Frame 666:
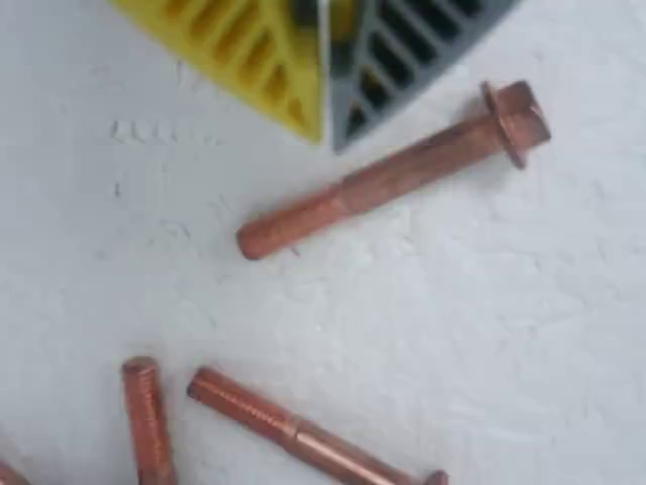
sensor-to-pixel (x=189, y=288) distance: 19 cm
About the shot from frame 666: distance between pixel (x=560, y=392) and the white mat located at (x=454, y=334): 5 cm
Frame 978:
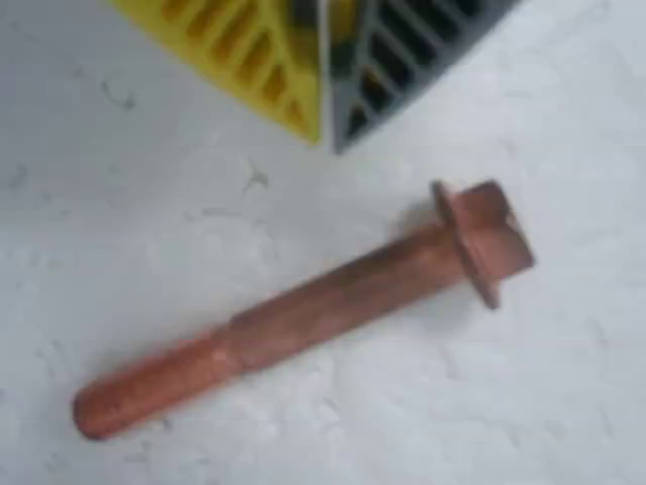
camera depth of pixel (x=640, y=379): 14 cm
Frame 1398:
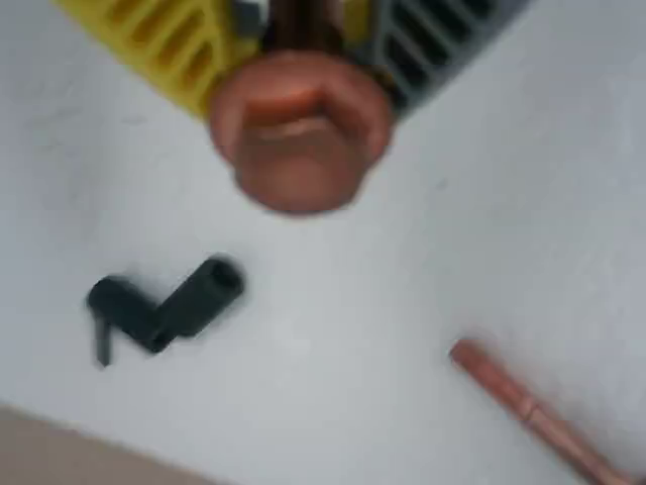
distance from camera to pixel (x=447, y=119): 30 cm
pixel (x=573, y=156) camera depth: 29 cm
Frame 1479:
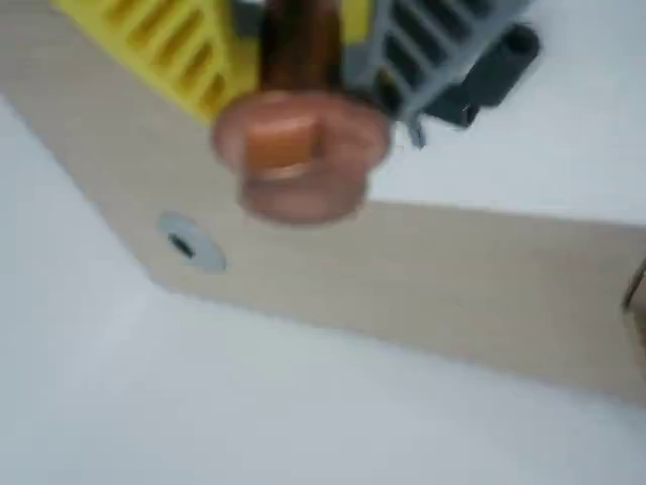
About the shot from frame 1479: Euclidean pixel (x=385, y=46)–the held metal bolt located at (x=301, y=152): 2 cm
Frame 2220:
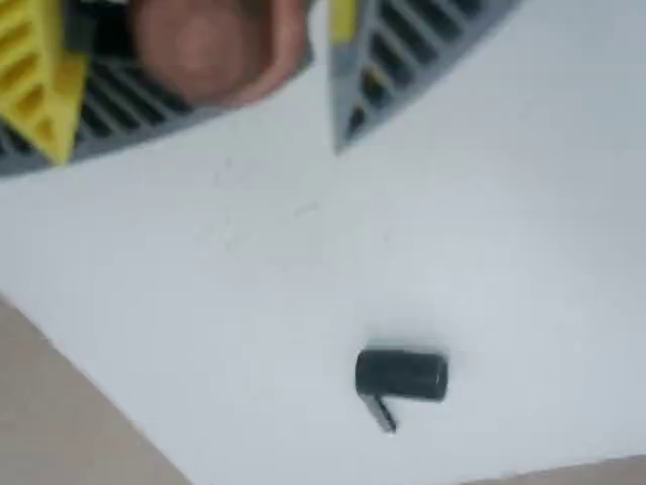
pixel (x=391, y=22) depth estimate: 9 cm
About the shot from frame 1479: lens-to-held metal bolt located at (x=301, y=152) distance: 7 cm
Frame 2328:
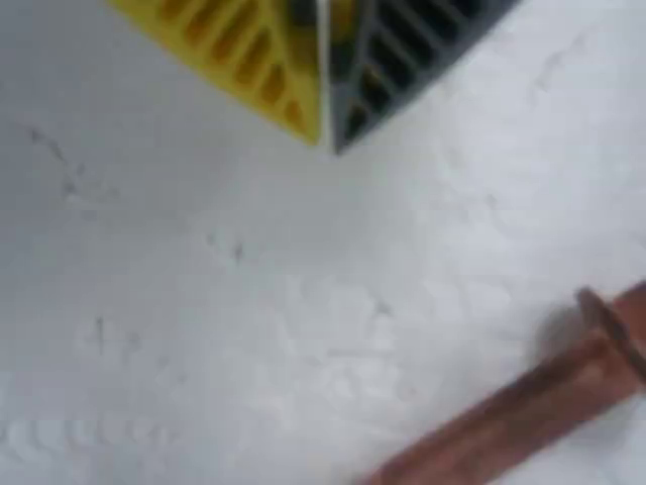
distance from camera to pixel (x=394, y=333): 15 cm
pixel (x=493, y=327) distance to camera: 15 cm
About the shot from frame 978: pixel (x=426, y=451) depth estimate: 14 cm
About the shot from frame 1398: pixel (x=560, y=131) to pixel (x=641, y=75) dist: 6 cm
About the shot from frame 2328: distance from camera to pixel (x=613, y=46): 16 cm
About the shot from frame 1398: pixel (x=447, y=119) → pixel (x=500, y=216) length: 7 cm
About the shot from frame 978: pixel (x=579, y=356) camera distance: 15 cm
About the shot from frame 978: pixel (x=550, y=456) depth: 14 cm
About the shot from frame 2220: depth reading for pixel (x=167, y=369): 24 cm
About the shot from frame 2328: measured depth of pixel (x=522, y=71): 16 cm
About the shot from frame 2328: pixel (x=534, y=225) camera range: 15 cm
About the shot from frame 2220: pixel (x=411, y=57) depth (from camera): 9 cm
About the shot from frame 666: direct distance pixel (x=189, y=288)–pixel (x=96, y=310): 4 cm
